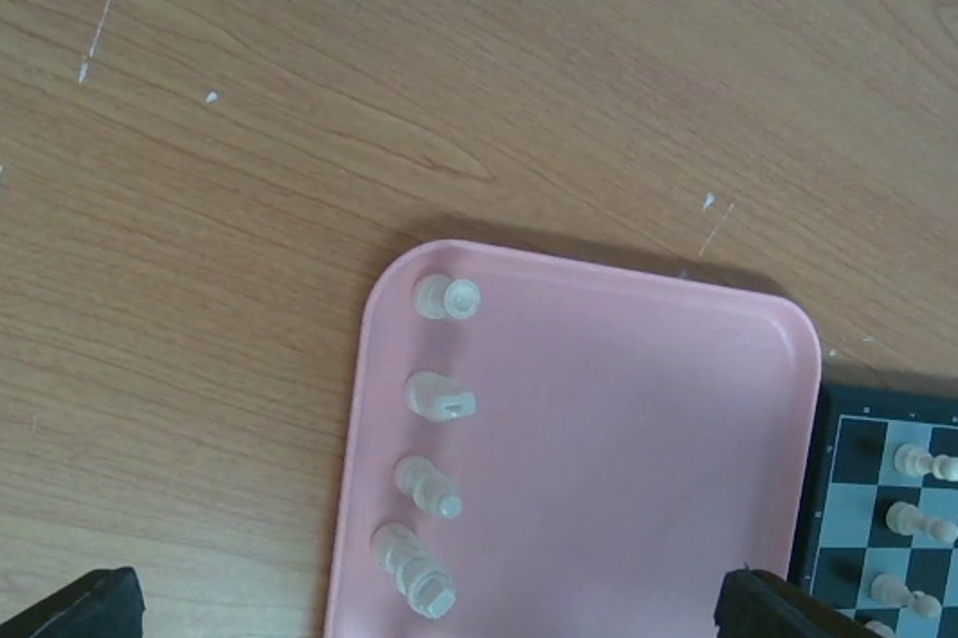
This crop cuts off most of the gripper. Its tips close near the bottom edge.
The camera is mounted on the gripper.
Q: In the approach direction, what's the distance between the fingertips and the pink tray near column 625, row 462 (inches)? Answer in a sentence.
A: Looking down the gripper's axis, the fingertips are behind the pink tray near column 625, row 462 by 7.5 in.
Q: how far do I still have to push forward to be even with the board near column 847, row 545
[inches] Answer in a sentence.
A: Measured along the approach axis, the fingertips are short of the board near column 847, row 545 by 7.9 in.
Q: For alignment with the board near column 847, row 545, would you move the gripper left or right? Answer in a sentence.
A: Horizontally, the board near column 847, row 545 is offset from the gripper to the right.
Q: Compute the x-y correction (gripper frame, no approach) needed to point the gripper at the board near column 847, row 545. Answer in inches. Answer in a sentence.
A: The in-plane displacement from the gripper axis to the board near column 847, row 545 amounts to 8.0 in right and 6.1 in down.
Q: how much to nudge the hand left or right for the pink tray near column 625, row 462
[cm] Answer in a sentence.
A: The horizontal offset in the image from the tool tip to the pink tray near column 625, row 462 is 8.6 cm right.
